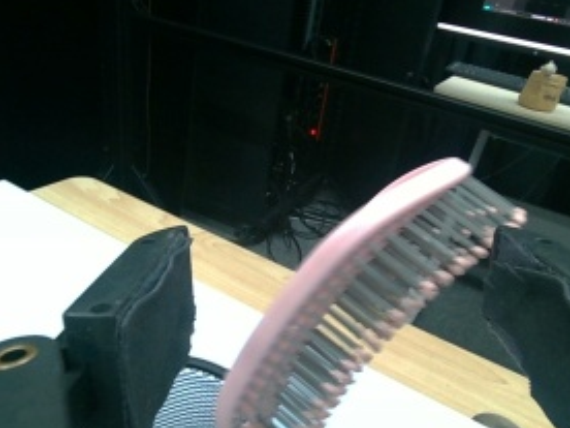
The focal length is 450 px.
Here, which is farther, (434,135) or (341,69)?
(434,135)

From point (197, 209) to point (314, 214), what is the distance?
550mm

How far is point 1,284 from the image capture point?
36.9cm

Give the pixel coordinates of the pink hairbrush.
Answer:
[362,309]

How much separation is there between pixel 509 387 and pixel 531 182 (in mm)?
1330

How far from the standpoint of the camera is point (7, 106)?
1.185 m

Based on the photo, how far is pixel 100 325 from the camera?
65 mm

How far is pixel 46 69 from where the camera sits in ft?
4.022

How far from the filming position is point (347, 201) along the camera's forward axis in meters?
1.931

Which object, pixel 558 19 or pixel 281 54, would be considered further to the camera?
pixel 558 19

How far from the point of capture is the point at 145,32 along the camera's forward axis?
1.251 meters

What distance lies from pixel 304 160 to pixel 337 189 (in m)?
0.201

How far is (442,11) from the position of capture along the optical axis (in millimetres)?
1337

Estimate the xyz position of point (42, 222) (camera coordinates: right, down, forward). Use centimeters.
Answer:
(-23.9, 0.8, 45.2)

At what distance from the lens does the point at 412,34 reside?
1417 millimetres

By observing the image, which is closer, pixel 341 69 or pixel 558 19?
pixel 341 69

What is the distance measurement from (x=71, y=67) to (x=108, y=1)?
0.689 ft

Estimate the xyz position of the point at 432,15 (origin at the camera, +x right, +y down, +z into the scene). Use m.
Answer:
(0.439, -0.588, 1.324)
